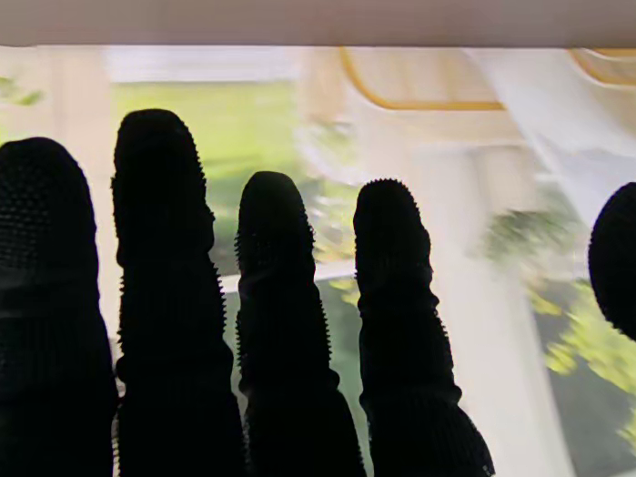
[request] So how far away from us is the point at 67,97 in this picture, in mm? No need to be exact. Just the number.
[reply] 388
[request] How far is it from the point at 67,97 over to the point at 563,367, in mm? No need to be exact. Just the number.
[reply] 487
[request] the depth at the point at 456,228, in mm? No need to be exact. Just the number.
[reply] 473
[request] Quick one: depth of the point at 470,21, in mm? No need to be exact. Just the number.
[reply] 471
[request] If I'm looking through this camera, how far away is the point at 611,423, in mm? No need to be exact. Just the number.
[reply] 471
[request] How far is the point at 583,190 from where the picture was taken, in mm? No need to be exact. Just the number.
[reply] 529
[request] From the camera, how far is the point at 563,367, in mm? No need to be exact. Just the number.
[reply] 470
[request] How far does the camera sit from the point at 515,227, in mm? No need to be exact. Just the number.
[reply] 493
